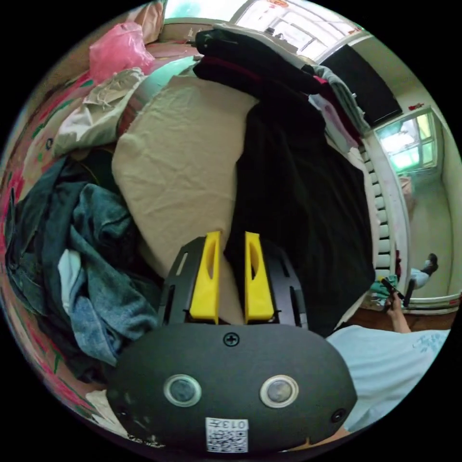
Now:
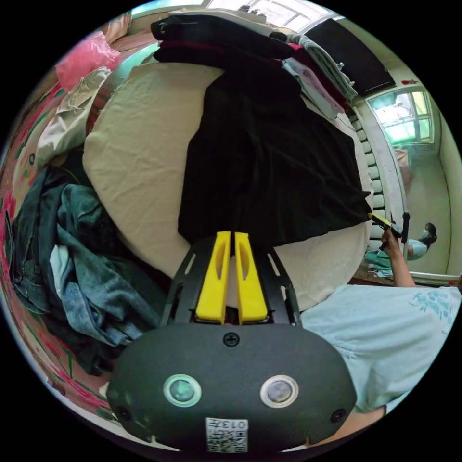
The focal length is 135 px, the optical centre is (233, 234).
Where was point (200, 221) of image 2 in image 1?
[238, 249]
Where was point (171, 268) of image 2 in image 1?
hidden
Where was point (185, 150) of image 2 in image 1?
[228, 176]
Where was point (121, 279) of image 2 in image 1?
[145, 303]
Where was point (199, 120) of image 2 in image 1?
[242, 147]
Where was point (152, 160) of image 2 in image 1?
[194, 179]
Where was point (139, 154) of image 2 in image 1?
[180, 170]
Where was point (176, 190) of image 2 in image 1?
[217, 215]
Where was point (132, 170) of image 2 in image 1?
[171, 185]
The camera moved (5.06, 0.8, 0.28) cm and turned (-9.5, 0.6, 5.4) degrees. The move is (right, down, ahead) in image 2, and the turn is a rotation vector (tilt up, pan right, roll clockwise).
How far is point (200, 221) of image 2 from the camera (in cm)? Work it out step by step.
In image 1: (238, 249)
Lens distortion: small
Corrected for the turn = (238, 249) rotated by (9.5, -0.6, -5.4) degrees = (237, 226)
Shift in x = 237 − 200 = 37 px
Pixels from centre = 237 − 233 = 4 px
Depth = (focal length × move right − pixels from centre × move ahead) ÷ shift = (135 × 5.06 − 4 × 0.28) ÷ 37 = (683.1 − 1.12) ÷ 37 = 681.98 ÷ 37 = 18.4 cm
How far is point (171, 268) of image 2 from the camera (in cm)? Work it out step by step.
In image 1: hidden, so can't triangulate
Depth by eye ≈ 17.1 cm
